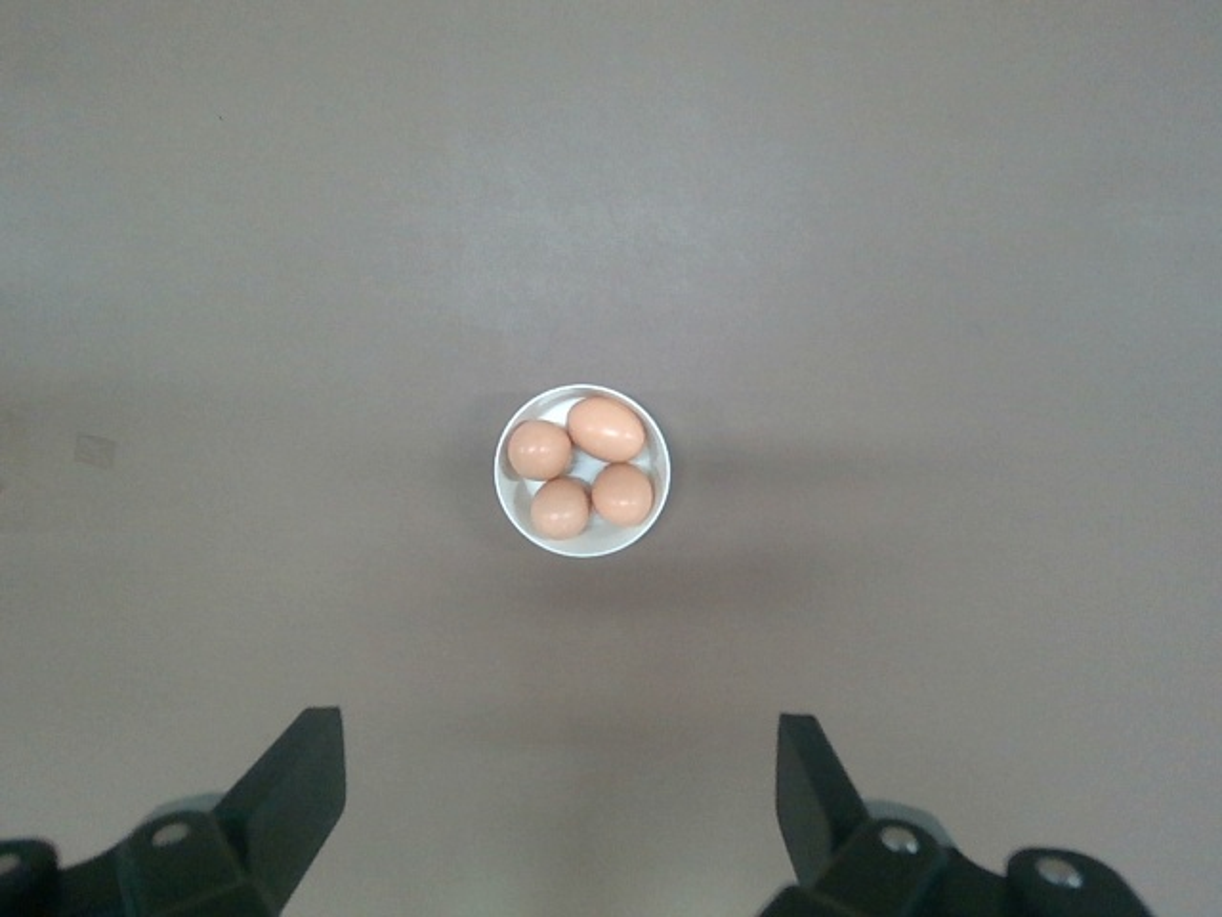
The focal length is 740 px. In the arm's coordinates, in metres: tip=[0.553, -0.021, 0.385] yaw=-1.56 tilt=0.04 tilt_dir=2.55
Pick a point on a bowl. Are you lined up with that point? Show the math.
Bowl: at (600, 539)
Where the gripper would land: (605, 473)
Gap right in the picture: about -0.004 m
Gap up in the picture: about -0.046 m
Picture right, in the arm's axes = (cos(yaw), sin(yaw)) = (cos(-1.56), sin(-1.56)) = (0.011, -1.000)
Picture up, in the arm's axes = (-sin(yaw), cos(yaw)) = (1.000, 0.011)
Move = gap right * picture right + gap up * picture up = -0.004 * (0.011, -1.000) + (-0.046) * (1.000, 0.011) = (-0.046, 0.003) m
Target = tip + move = (0.553, -0.021) + (-0.046, 0.003) = (0.507, -0.018) m
Distance to move = sqrt((-0.046)^2 + 0.003^2) = 0.046 m
Lined up (within 0.02 m)? 0.046 >= 0.02, so no
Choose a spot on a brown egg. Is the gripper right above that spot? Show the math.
Brown egg: at (621, 488)
Where the gripper would land: (605, 473)
Gap right in the picture: about 0.011 m
Gap up in the picture: about -0.008 m
Picture right, in the arm's axes = (cos(yaw), sin(yaw)) = (cos(-1.56), sin(-1.56)) = (0.011, -1.000)
Picture up, in the arm's axes = (-sin(yaw), cos(yaw)) = (1.000, 0.011)
Move = gap right * picture right + gap up * picture up = 0.011 * (0.011, -1.000) + (-0.008) * (1.000, 0.011) = (-0.008, -0.011) m
Target = tip + move = (0.553, -0.021) + (-0.008, -0.011) = (0.545, -0.032) m
Distance to move = sqrt((-0.008)^2 + (-0.011)^2) = 0.014 m
Lined up (within 0.02 m)? 0.014 < 0.02, so yes
